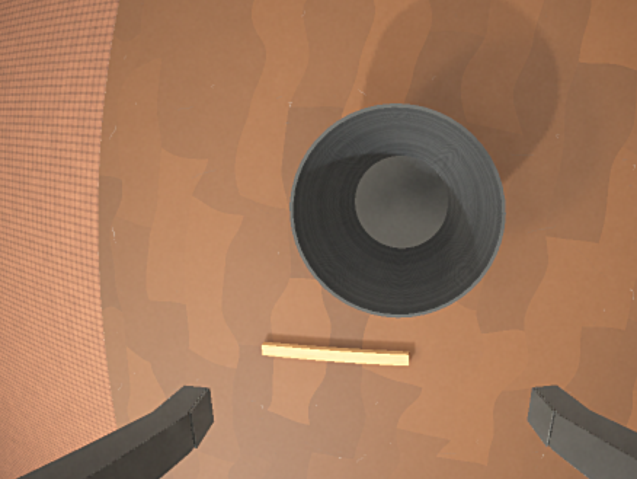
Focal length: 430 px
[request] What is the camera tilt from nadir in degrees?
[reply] Roughly 19°.
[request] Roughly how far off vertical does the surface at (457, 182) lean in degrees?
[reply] Roughly 34°.
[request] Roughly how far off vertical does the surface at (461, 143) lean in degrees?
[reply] Roughly 23°.
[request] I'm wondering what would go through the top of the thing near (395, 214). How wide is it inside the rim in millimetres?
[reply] Roughly 111 millimeters.
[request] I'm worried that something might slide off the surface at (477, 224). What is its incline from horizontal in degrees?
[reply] Roughly 61°.
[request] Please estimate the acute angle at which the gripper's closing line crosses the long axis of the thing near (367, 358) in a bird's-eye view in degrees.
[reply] Roughly 1°.
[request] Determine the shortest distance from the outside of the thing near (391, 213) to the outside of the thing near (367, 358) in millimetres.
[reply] Roughly 60 millimeters.
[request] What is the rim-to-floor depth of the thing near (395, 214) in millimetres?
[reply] Roughly 48 millimeters.
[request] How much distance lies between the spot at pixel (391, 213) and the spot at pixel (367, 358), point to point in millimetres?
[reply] Roughly 103 millimeters.
